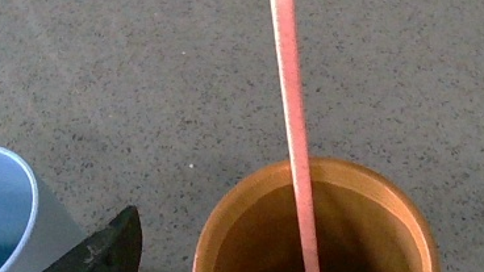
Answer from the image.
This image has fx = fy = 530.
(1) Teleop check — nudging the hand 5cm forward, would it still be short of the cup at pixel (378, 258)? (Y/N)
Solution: Y.
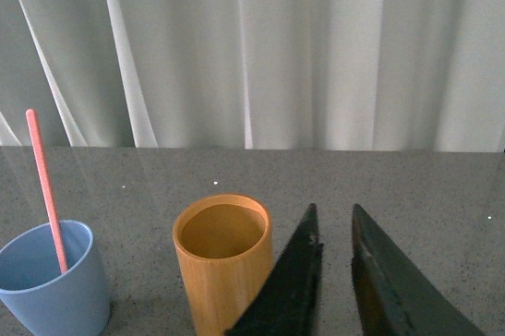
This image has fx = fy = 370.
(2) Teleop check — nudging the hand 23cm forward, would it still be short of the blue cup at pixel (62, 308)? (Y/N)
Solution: N.
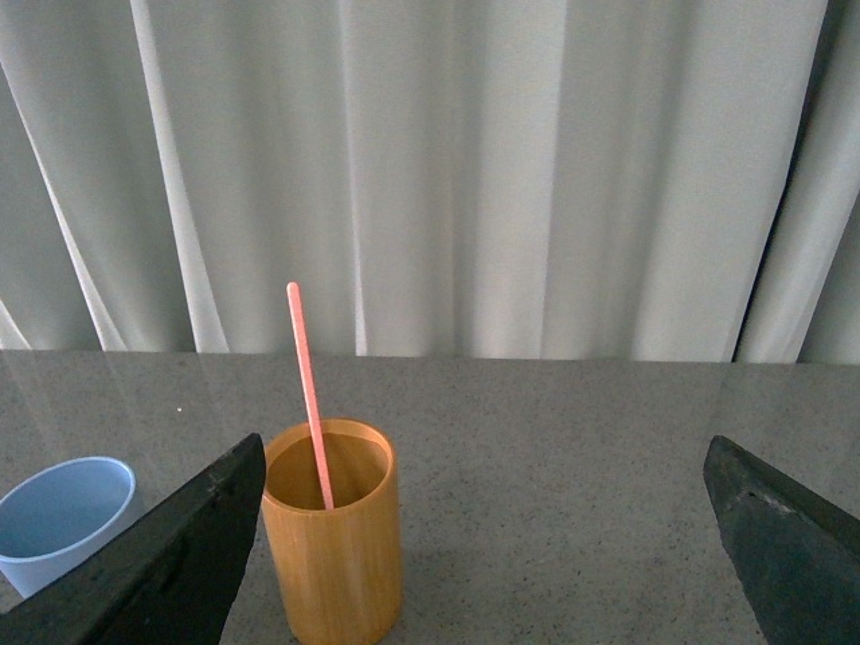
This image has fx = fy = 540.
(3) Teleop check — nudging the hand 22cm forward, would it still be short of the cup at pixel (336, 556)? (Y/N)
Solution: N.
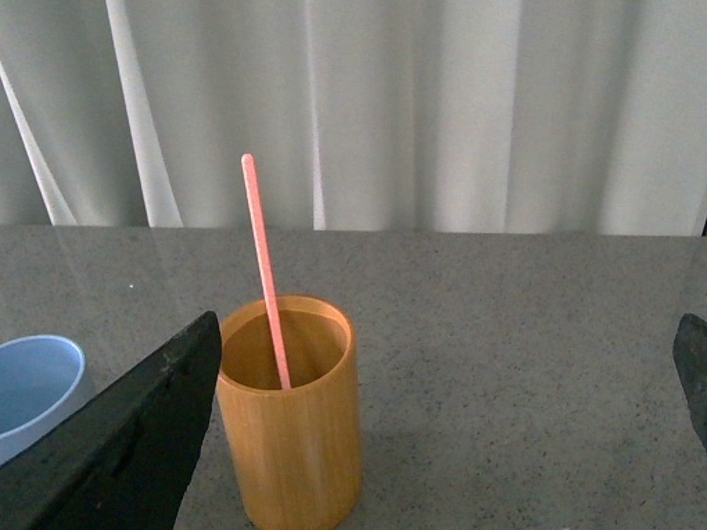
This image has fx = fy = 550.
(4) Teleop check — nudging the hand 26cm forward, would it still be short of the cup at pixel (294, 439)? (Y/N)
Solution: N.
